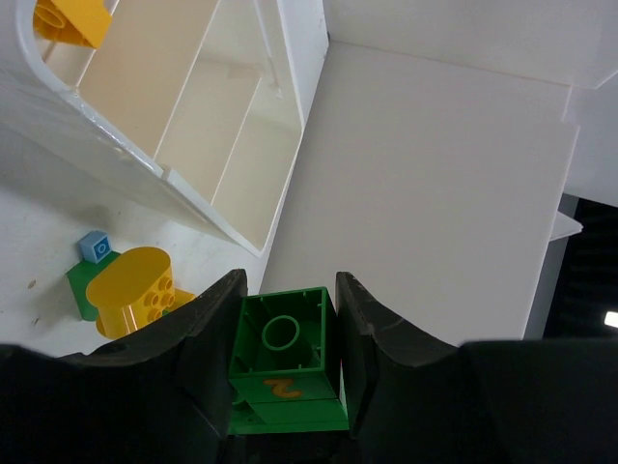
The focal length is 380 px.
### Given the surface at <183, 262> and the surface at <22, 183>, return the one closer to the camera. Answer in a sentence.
Between the surface at <183, 262> and the surface at <22, 183>, the one more in the foreground is the surface at <22, 183>.

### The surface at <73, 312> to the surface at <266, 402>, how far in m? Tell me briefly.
The surface at <73, 312> and the surface at <266, 402> are 0.205m apart.

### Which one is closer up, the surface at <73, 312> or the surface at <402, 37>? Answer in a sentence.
Checking the surface at <73, 312> against the surface at <402, 37>, the one with less depth is the surface at <73, 312>.

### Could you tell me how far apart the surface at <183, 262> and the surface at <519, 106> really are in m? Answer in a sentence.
The actual distance between the surface at <183, 262> and the surface at <519, 106> is close to 0.734m.

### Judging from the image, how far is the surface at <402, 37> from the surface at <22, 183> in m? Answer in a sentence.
The surface at <402, 37> and the surface at <22, 183> sit about 0.745m from each other.

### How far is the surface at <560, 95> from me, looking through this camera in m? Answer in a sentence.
The surface at <560, 95> has a depth from the camera of 0.762m.

